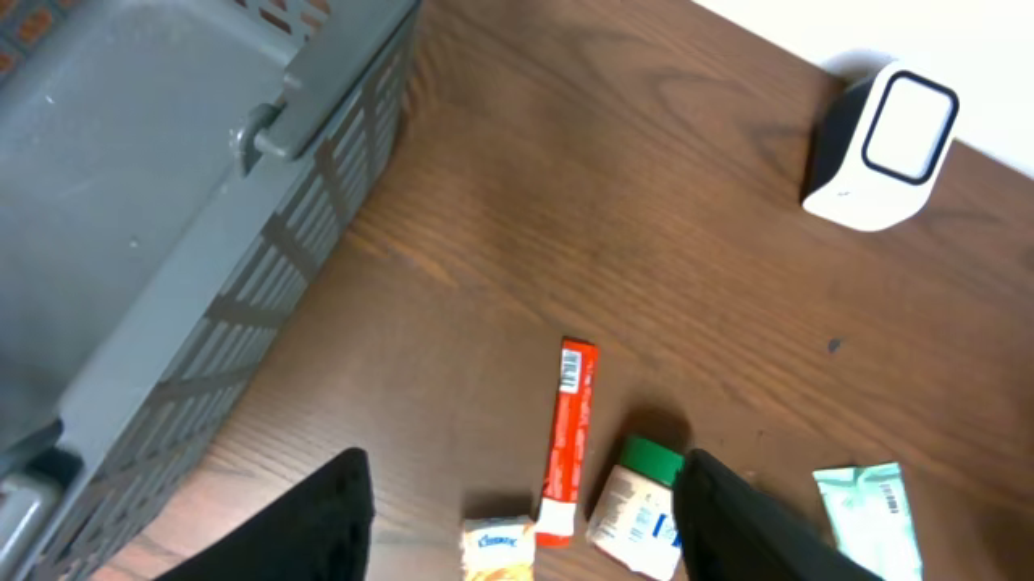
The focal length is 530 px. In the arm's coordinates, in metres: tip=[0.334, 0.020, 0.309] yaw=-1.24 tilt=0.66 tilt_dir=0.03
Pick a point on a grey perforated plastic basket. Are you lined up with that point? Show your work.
Grey perforated plastic basket: pixel (184, 188)
Spot straight below the gripper: (426, 405)
Gap right in the picture ≈ -0.187 m
Gap up in the picture ≈ 0.160 m
Picture right, in the arm's axes = (cos(yaw), sin(yaw)) = (cos(-1.24), sin(-1.24)) = (0.325, -0.946)
Picture up, in the arm's axes = (-sin(yaw), cos(yaw)) = (0.946, 0.325)
Move = gap right · picture right + gap up · picture up = -0.187 · (0.325, -0.946) + 0.160 · (0.946, 0.325) = (0.091, 0.229) m
New position = tip + move = (0.334, 0.020) + (0.091, 0.229) = (0.425, 0.249) m
Distance to move = √(0.091² + 0.229²) = 0.246 m
Lined up (within 0.02 m)? 0.246 ≥ 0.02, so no
